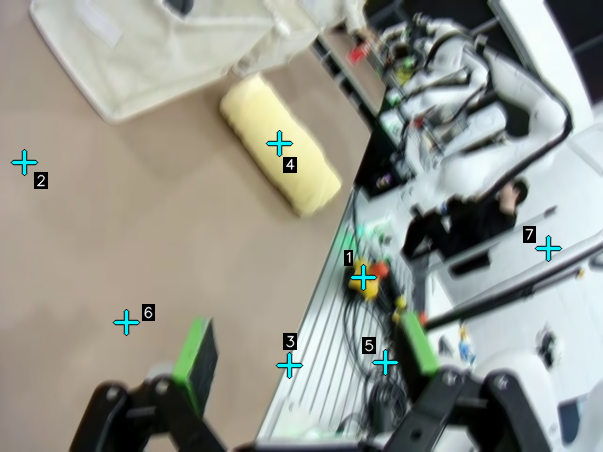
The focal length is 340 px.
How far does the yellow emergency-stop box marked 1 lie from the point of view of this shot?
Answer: around 31.6 in
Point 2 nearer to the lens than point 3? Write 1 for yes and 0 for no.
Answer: 1
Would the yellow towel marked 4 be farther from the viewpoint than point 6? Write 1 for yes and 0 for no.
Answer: 1
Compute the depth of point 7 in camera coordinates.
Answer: around 88.4 in
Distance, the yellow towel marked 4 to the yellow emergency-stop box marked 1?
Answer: around 17.8 in
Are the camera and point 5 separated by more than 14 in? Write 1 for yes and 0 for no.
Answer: 1
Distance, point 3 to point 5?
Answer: around 15.2 in
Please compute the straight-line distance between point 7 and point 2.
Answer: around 118.3 in
